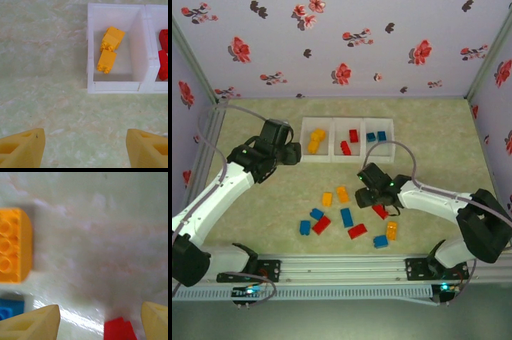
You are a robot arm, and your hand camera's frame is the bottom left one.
From the fingertips, the distance to the red lego at (119,329) comes to 37 mm.
